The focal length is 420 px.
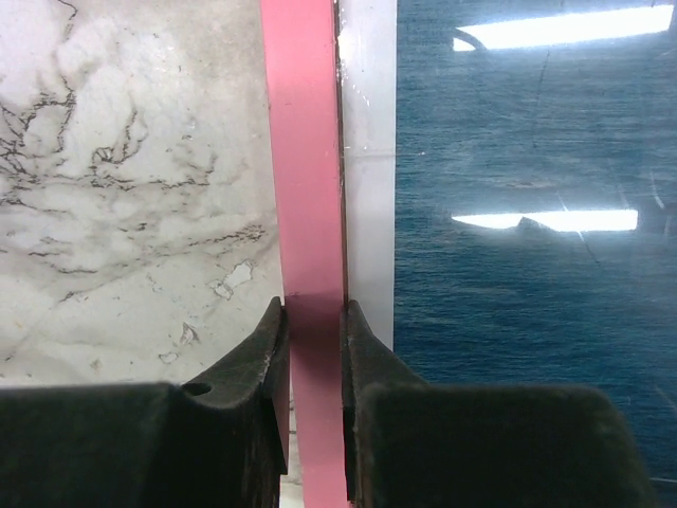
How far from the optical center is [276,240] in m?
0.157

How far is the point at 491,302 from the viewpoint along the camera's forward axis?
146mm

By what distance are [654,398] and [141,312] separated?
0.673ft

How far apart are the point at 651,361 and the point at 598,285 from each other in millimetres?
38

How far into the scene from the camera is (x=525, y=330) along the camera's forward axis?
0.148 meters

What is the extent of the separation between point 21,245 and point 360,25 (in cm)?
16.0

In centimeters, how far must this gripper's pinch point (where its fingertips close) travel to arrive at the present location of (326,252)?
2.4

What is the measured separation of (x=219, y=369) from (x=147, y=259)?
0.325 ft

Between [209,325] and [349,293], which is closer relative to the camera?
[349,293]

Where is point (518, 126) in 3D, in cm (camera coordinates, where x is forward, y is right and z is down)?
(12.6, 5.4, -4.0)

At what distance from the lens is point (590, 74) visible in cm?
12.0

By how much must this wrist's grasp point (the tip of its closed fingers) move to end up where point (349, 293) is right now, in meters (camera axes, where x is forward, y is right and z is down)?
(0.001, 0.009, -0.006)

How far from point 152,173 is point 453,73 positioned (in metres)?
0.110

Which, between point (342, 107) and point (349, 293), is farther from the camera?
point (349, 293)

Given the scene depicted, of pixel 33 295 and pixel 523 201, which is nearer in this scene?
pixel 523 201

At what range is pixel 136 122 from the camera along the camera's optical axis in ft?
0.483

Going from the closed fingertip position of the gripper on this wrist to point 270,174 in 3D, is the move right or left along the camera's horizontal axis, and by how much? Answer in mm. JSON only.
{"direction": "left", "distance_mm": 20}

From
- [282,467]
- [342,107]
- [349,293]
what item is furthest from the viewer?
[349,293]

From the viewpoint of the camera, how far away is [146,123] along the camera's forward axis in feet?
0.482

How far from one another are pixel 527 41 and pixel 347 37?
53 mm

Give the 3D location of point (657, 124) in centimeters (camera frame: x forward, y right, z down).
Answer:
(12.1, 9.3, -3.9)

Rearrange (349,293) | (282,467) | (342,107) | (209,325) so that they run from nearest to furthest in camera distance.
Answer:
(282,467), (342,107), (349,293), (209,325)

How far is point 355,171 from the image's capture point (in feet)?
0.445

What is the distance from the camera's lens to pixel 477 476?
0.030m

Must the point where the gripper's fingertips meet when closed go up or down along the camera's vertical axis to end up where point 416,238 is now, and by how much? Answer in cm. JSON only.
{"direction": "up", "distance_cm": 2.6}

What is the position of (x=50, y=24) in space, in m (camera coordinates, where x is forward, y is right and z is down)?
(0.139, -0.099, -0.079)

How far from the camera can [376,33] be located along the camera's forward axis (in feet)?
0.402
